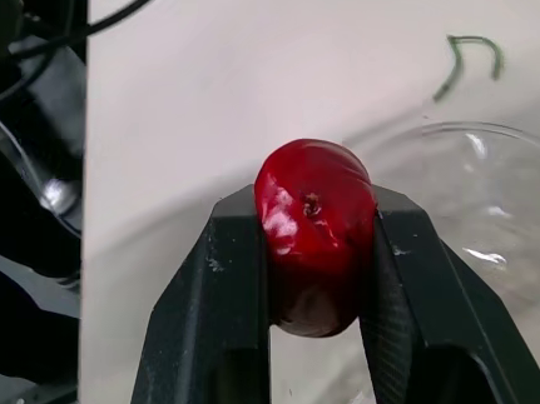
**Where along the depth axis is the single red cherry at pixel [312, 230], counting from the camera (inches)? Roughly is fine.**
The single red cherry at pixel [312, 230] is at a depth of 3 inches.

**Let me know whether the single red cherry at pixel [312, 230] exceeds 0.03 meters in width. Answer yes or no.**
No

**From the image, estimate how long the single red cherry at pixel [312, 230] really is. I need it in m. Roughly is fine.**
In real life, the single red cherry at pixel [312, 230] is about 0.03 meters long.

